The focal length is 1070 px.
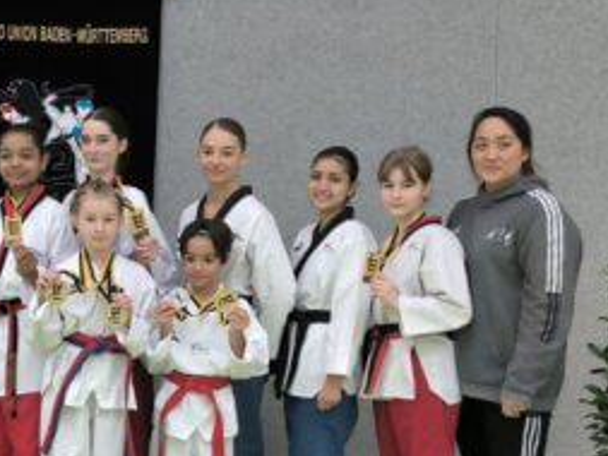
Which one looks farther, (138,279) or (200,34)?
(200,34)

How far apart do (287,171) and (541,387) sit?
5.47ft

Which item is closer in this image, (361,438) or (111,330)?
(111,330)

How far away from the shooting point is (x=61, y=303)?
328 cm

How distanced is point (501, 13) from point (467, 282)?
5.69ft

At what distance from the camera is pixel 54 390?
3.36 m

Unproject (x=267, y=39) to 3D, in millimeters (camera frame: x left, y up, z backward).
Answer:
(167, 829, -4805)

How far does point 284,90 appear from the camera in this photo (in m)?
4.81

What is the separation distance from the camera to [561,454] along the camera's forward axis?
504cm

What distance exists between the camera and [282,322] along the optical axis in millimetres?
3729

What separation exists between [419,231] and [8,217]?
1.37m

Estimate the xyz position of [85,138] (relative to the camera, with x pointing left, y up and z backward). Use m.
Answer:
(0.76, 0.32, -3.67)

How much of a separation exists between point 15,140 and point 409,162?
1.32 meters

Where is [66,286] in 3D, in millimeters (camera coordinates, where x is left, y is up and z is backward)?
(745, -183, -3299)

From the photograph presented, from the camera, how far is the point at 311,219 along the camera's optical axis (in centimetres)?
480

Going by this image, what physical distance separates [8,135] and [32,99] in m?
1.08

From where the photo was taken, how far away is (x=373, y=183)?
4854mm

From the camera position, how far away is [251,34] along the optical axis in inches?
189

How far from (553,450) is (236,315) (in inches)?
87.9

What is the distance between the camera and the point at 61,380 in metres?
3.35

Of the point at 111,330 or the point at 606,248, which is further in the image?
the point at 606,248
